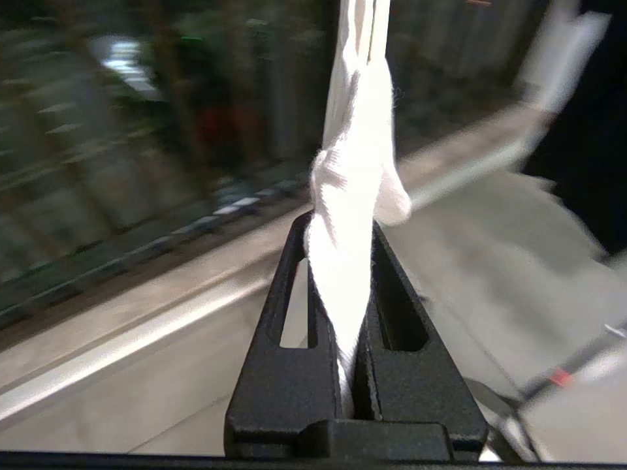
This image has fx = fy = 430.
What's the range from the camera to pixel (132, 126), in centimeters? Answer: 83.9 cm.
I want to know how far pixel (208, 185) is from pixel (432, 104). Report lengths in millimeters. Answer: 724 mm.
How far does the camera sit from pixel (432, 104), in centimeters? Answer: 130.9 cm.
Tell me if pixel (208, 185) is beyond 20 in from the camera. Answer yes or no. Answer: Yes.
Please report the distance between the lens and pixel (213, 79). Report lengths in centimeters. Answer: 86.8 cm.
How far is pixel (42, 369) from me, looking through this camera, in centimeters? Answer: 103.8 cm.
